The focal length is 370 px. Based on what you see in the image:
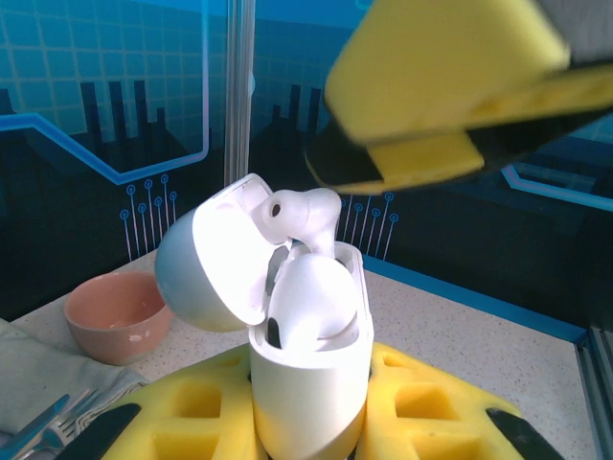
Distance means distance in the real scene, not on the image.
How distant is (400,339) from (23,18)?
62.3cm

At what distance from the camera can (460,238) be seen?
67.5cm

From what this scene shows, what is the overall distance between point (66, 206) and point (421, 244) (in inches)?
23.47

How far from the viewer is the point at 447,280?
714 millimetres

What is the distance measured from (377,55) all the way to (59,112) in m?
0.55

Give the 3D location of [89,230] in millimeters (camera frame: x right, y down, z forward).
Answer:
(-334, 2, 570)

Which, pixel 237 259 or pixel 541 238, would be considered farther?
pixel 541 238

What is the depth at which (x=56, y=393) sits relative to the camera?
388 mm

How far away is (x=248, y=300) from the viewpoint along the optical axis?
0.229 ft

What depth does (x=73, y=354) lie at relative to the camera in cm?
41.8

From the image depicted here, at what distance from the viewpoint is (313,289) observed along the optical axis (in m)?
0.07

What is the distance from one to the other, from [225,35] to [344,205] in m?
0.40

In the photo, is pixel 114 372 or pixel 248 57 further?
pixel 248 57

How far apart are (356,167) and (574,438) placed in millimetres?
495

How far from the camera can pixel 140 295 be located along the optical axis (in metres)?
0.49

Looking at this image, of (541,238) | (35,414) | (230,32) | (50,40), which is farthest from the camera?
(230,32)

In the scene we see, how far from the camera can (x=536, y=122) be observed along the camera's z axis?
0.12 metres

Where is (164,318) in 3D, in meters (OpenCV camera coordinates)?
(-0.169, 0.106, 0.443)

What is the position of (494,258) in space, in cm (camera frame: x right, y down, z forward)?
(33.4, 5.1, 65.9)

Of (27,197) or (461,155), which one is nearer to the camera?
(461,155)

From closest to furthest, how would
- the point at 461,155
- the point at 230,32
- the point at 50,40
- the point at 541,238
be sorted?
the point at 461,155
the point at 50,40
the point at 541,238
the point at 230,32

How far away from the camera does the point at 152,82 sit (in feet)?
1.96

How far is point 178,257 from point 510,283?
713 mm
